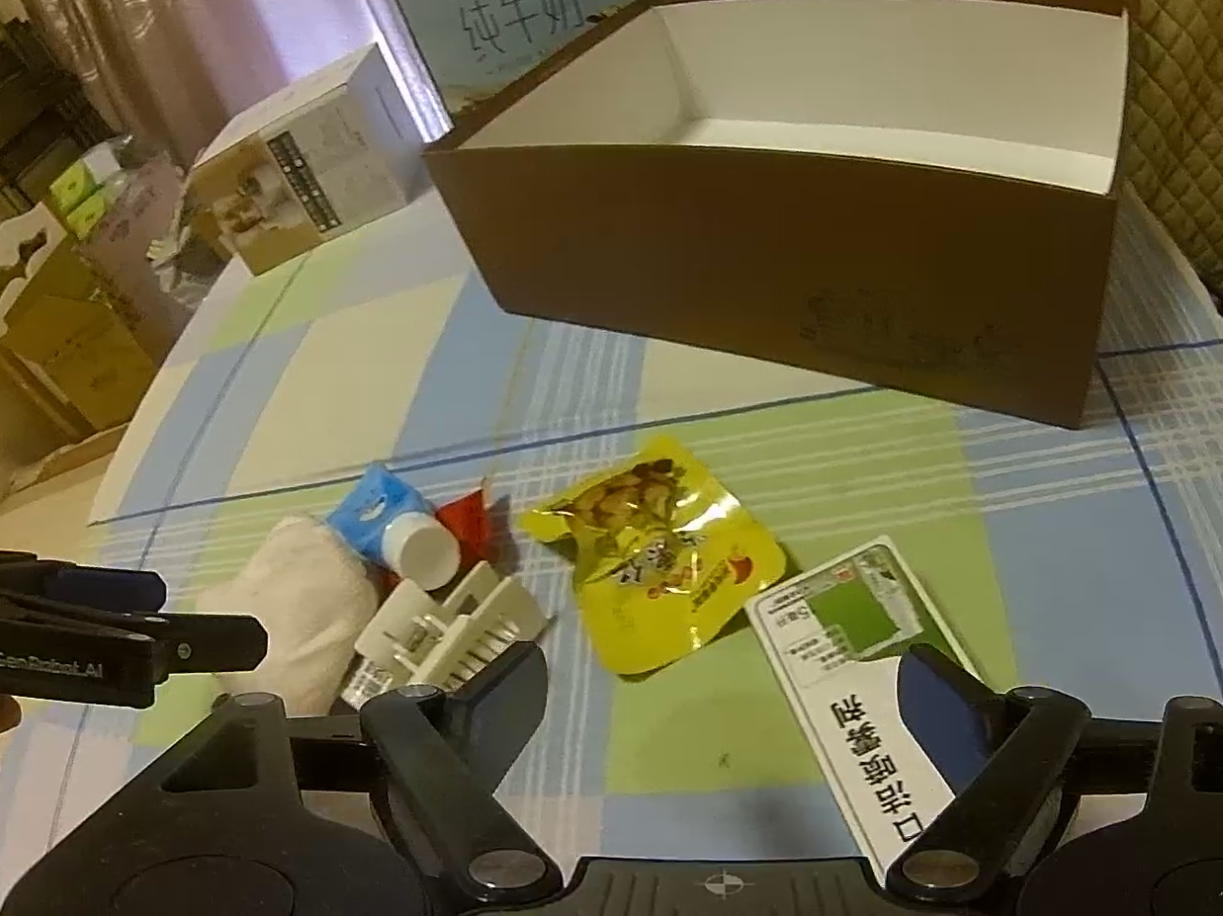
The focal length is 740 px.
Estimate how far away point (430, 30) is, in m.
0.464
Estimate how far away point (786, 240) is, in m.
0.289
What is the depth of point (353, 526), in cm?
34.4
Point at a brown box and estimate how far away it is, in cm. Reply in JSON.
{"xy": [864, 181], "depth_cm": 24.7}
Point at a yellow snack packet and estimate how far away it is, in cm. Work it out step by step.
Pixel: (672, 555)
Endpoints: (578, 599), (740, 505)
Apparent span = sqrt((740 - 578)^2 + (599 - 505)^2) = 187 px
Physical span ≈ 7.4 cm
Depth = focal length * physical span / apparent span = 740 * 7.4 / 187 = 29.3 cm
